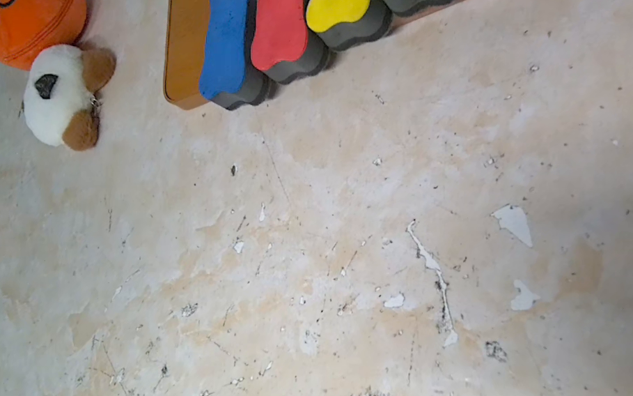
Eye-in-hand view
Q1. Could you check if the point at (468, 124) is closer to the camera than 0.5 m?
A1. Yes

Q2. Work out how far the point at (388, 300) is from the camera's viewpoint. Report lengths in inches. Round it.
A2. 8 in, roughly.

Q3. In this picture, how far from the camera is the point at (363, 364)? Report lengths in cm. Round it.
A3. Roughly 21 cm from the viewpoint.

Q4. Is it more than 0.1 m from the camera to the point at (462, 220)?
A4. Yes

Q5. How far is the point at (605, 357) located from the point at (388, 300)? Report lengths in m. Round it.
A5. Roughly 0.09 m in a straight line.

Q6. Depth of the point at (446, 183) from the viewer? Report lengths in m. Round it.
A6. Approximately 0.21 m.

